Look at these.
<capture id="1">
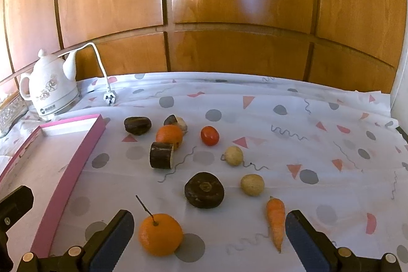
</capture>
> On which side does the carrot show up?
Right
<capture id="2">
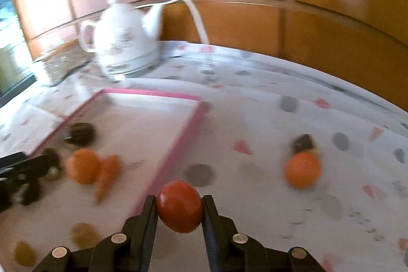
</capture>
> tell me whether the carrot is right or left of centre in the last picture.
Left
